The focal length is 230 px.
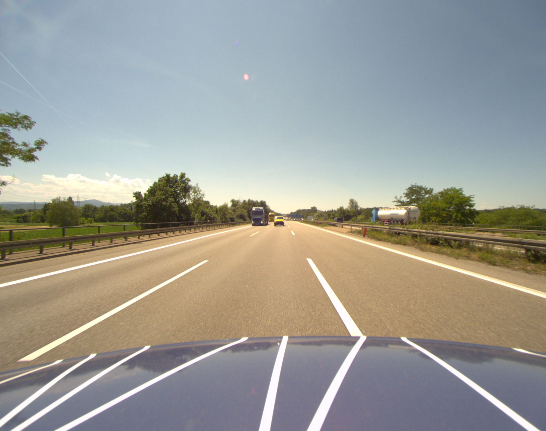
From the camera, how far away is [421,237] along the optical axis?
1189cm

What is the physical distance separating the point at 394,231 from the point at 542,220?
7287 centimetres

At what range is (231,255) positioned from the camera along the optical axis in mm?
10503

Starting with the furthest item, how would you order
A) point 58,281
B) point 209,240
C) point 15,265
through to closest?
point 209,240
point 15,265
point 58,281

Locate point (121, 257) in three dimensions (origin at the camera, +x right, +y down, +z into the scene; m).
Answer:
(-6.75, 1.90, 10.70)

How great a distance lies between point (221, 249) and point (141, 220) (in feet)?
117

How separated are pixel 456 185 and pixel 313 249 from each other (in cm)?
5090

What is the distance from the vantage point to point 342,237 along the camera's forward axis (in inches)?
670

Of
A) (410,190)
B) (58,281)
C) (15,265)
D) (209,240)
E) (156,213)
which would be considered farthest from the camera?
(410,190)

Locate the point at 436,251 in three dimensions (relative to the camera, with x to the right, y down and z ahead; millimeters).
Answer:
(7191, 1579, 9599)

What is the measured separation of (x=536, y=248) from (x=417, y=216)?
3006 cm

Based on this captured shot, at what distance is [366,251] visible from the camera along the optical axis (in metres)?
10.3

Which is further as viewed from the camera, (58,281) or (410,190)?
(410,190)

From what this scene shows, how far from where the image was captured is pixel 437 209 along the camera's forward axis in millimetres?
41825

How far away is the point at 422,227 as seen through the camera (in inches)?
478

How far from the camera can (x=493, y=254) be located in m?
8.14

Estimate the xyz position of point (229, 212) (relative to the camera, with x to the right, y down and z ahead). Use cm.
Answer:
(-1223, -73, 6600)

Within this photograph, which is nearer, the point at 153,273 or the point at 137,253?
the point at 153,273

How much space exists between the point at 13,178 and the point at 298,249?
61.8ft

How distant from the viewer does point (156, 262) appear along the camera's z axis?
30.5ft

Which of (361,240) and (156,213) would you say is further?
(156,213)

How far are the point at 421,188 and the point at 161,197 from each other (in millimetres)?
54137

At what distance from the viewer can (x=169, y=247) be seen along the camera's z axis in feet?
47.4
